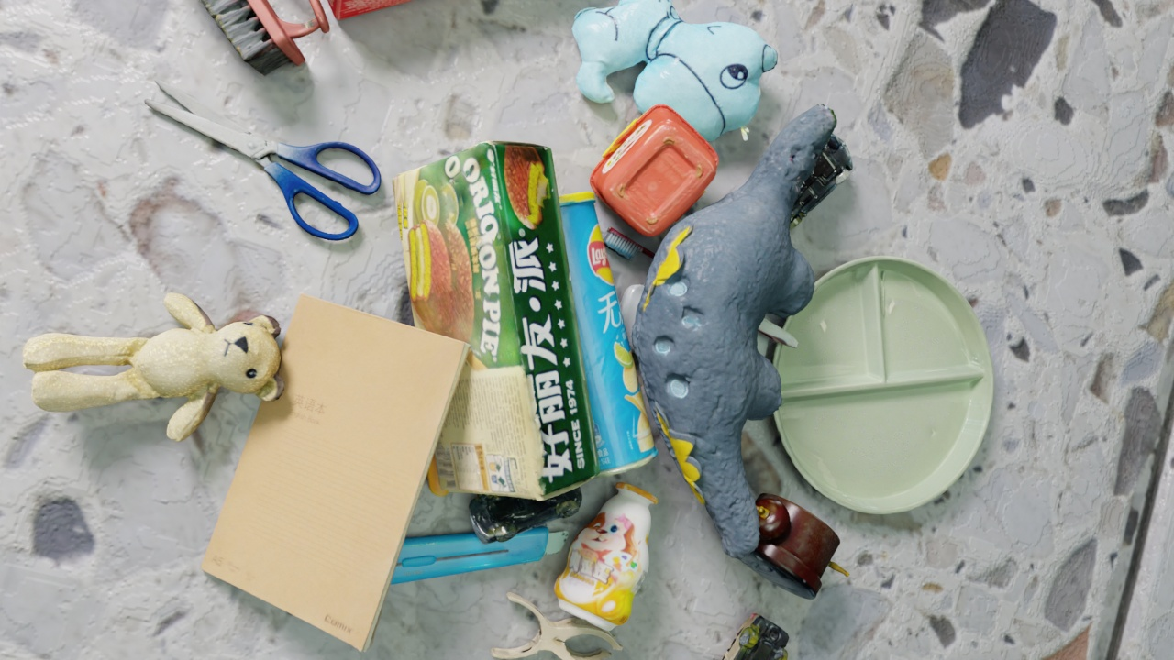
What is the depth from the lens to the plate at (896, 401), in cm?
75.3
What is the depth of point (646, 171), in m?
0.612
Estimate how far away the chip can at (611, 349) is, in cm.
65.0
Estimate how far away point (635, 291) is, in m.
0.689
